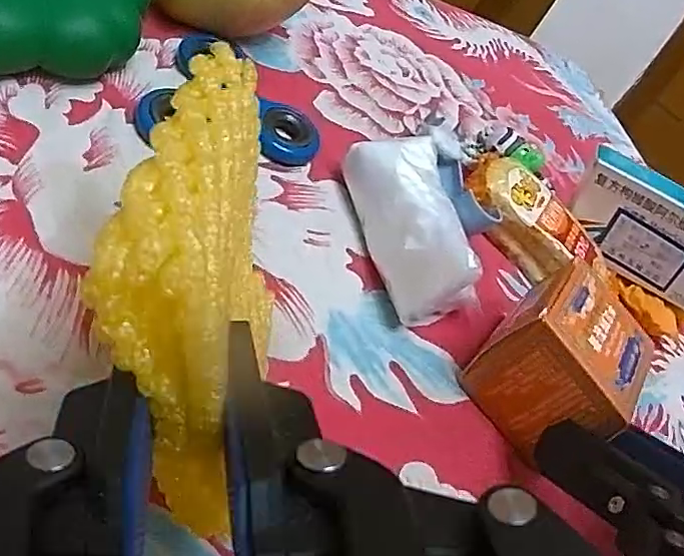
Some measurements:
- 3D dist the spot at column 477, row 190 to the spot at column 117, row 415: 20.2 cm
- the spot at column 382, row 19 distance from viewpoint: 34.6 cm
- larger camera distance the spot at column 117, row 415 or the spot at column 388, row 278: the spot at column 388, row 278
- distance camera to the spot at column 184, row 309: 9.9 cm
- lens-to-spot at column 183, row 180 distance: 10.5 cm
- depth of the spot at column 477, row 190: 25.6 cm
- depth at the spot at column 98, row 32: 19.1 cm
